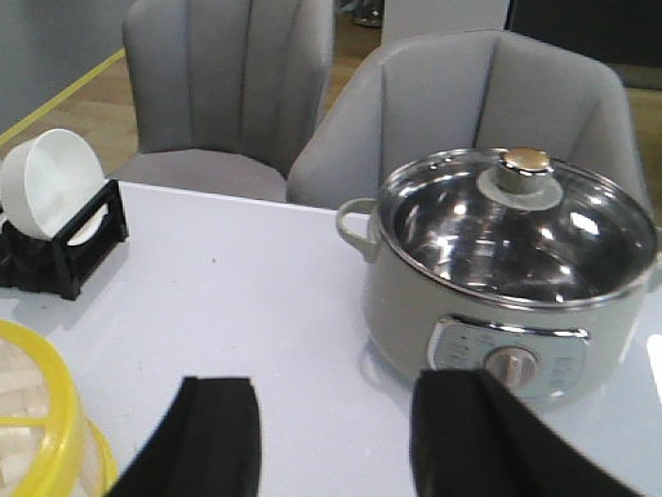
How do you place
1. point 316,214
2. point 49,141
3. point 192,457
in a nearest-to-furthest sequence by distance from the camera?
point 192,457, point 49,141, point 316,214

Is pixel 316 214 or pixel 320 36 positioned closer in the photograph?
pixel 316 214

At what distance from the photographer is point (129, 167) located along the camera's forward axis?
4.881 feet

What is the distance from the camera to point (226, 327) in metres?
0.639

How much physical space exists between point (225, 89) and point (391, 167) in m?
0.691

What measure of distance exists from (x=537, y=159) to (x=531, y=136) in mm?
367

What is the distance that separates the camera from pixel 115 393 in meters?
0.567

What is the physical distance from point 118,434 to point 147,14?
1085 millimetres

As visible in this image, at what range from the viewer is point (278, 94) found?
4.597ft

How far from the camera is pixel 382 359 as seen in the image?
61.3 cm

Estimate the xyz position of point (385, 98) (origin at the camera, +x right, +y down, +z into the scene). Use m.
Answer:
(0.076, -0.211, 0.898)

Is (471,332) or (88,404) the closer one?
(471,332)

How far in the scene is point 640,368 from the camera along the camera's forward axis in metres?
0.620

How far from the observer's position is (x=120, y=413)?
21.62 inches

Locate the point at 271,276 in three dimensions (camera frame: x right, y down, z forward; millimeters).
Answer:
(-66, 32, 704)

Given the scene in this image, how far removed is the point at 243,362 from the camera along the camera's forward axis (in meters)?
0.603

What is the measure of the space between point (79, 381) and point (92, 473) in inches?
8.06

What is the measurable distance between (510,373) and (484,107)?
517 mm

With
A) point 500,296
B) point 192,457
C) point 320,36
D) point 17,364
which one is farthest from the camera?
point 320,36

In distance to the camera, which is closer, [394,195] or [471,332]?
[471,332]

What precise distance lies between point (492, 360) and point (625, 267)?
0.443 feet

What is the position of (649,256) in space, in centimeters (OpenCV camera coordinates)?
(25.8, 0.6, 52.2)

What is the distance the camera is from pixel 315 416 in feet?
1.825
